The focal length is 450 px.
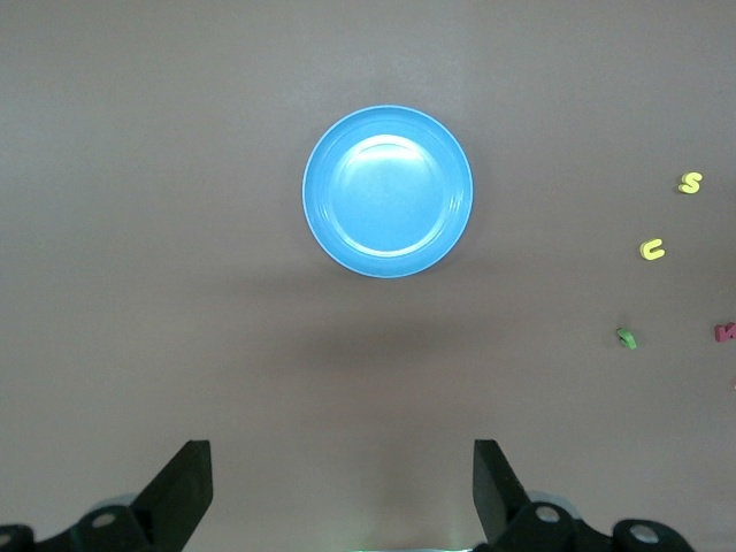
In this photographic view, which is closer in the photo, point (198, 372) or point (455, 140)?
point (455, 140)

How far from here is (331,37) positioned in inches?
19.71

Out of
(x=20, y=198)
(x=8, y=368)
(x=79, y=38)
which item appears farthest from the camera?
(x=8, y=368)

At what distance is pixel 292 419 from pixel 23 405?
37.3 cm

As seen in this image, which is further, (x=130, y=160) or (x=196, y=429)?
(x=196, y=429)

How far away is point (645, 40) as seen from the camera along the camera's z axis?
1.636 feet

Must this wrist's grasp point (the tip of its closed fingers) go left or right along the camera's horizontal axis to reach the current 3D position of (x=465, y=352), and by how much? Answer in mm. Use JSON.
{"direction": "right", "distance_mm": 133}

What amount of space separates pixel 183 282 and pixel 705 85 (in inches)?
26.26

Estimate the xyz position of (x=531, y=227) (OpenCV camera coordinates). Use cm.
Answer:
(19.7, -6.6, 54.8)

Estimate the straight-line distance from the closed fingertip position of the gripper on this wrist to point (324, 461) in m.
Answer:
0.503

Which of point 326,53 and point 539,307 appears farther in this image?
point 539,307

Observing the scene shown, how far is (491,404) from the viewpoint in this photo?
1.980 ft

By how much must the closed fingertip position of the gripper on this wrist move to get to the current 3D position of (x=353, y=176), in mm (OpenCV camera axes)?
(-11, -186, 365)

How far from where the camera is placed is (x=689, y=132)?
20.52 inches

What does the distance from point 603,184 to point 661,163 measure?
72 millimetres

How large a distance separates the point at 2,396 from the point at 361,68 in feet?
2.115

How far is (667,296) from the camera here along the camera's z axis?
56.8 centimetres

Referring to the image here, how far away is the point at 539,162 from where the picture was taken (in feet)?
1.741

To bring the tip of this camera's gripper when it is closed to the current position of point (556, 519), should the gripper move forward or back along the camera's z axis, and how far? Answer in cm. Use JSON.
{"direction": "back", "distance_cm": 6.3}

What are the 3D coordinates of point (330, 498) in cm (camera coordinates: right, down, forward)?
(-5.9, 31.4, 64.0)

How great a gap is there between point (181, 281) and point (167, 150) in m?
0.161

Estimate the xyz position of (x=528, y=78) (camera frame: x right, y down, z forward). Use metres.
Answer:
(0.180, -0.233, 0.509)

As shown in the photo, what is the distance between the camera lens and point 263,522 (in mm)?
651

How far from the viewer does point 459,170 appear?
517 millimetres

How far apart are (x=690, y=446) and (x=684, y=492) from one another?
0.074m

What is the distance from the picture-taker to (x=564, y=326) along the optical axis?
22.73 inches

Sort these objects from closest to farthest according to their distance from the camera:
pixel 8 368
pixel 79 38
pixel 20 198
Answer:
pixel 79 38
pixel 20 198
pixel 8 368
